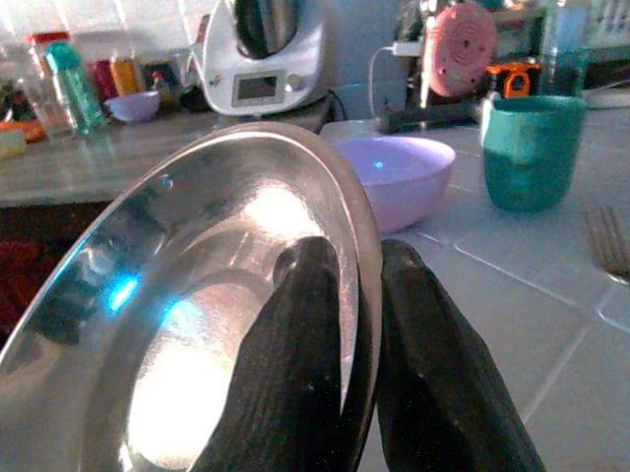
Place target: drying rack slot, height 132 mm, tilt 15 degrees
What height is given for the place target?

The height given for the place target is 132 mm.

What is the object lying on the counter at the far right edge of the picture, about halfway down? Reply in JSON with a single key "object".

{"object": "fork"}

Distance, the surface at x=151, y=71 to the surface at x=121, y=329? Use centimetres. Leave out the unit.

110.7

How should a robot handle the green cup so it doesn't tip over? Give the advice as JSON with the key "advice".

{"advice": "Close the gripper gently around the sides of the cup, keep it upright, lift it straight up and set it down slowly on a flat surface."}

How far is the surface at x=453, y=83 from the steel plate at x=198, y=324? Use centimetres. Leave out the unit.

67.8

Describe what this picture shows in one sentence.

A dark gripper holds a shiny metal dish over a tiled kitchen counter, with a light purple bowl, a green cup, a fork and various kitchen items beyond it.

